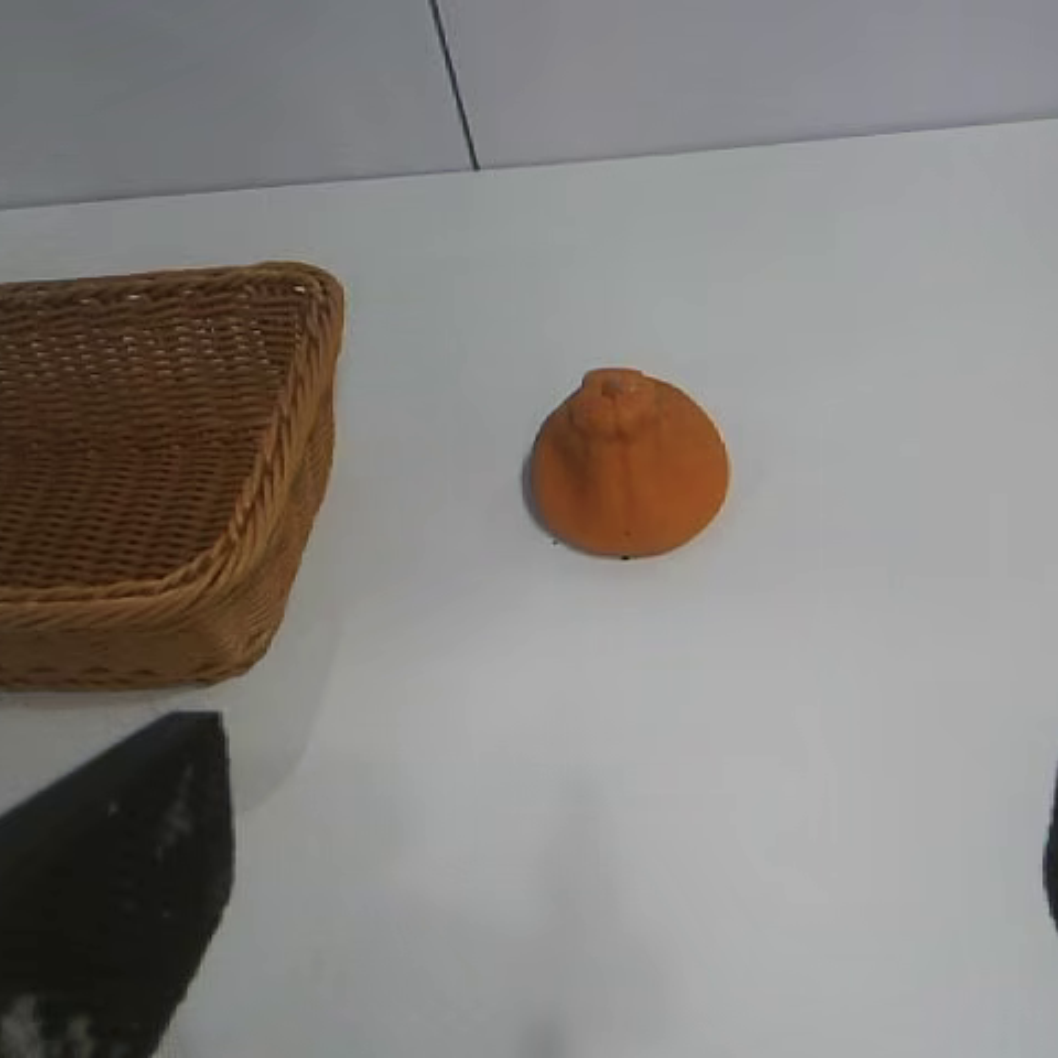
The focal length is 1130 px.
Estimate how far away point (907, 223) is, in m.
0.68
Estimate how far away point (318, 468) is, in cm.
52.3
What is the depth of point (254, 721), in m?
0.47
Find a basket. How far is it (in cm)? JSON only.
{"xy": [133, 463], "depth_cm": 57.8}
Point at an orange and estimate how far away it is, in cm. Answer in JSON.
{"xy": [631, 463], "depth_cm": 49.8}
